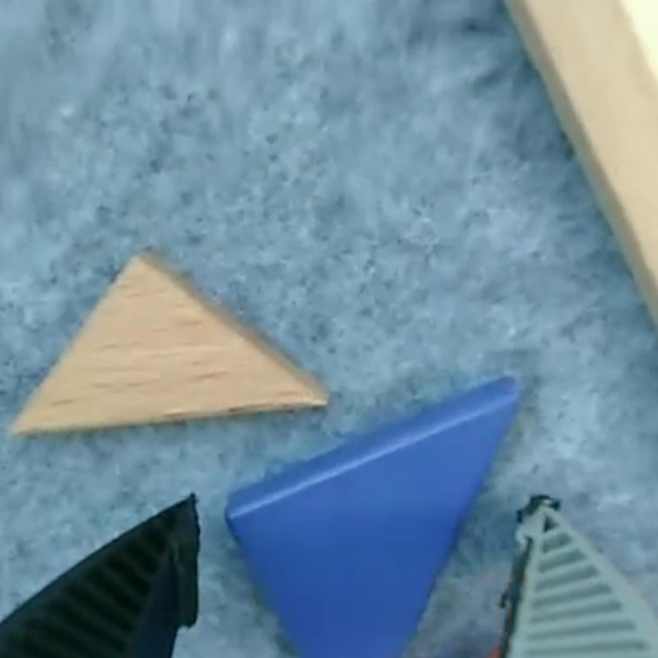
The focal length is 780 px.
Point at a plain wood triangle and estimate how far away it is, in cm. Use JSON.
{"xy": [159, 354], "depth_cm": 11.1}
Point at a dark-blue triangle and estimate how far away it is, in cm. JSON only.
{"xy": [376, 526], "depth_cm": 11.5}
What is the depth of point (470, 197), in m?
0.109
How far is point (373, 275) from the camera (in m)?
0.114
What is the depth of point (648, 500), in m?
0.120
